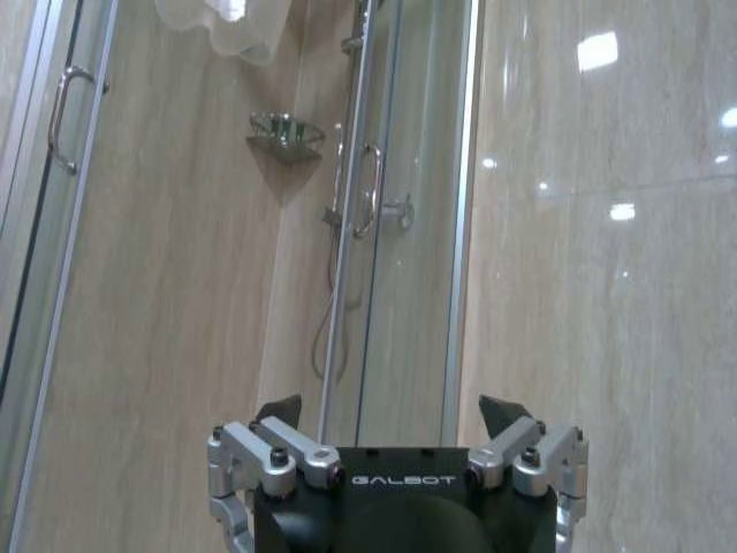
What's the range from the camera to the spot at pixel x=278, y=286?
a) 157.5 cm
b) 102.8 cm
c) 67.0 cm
a
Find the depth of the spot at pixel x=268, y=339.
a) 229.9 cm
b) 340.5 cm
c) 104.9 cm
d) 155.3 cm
d
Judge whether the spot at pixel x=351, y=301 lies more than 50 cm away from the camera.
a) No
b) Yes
b
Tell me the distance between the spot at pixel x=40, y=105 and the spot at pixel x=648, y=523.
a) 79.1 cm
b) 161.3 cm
b
